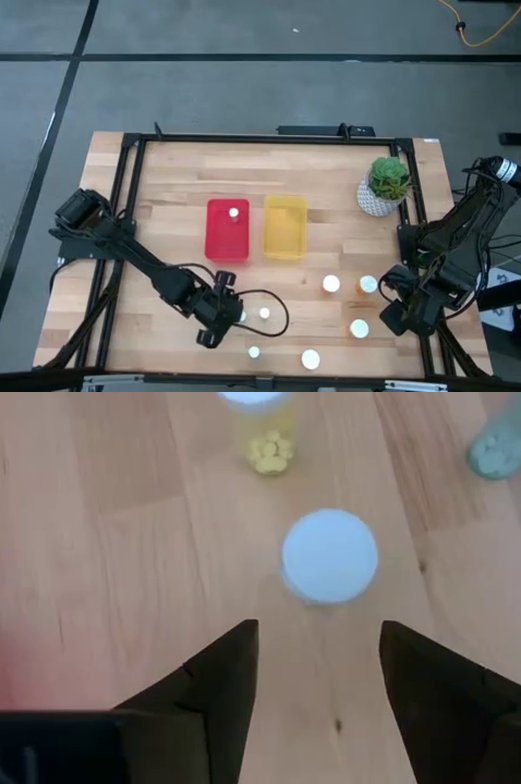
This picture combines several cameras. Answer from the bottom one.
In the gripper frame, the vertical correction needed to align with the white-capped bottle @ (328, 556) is 1.0 in up.
